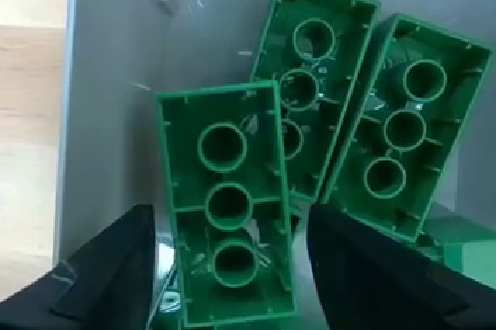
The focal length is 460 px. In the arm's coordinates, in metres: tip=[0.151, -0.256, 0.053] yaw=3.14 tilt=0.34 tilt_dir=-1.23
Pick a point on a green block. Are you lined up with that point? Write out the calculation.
Green block: pixel (226, 204)
Spot straight below the gripper: (243, 226)
Error right in the image ≈ -0.004 m
Error up in the image ≈ 0.006 m
Image right, in the arm's axes = (cos(yaw), sin(yaw)) = (cos(3.14), sin(3.14)) = (-1.000, 0.002)
Image up, in the arm's axes = (-sin(yaw), cos(yaw)) = (-0.002, -1.000)
Move = error right * image right + error up * image up = -0.004 * (-1.000, 0.002) + 0.006 * (-0.002, -1.000) = (0.004, -0.006) m
Goal = tip + move = (0.151, -0.256) + (0.004, -0.006) = (0.155, -0.262) m
Length of the move = sqrt(0.004^2 + (-0.006)^2) = 0.007 m
Lined up (within 0.02 m)? 0.007 < 0.02, so yes
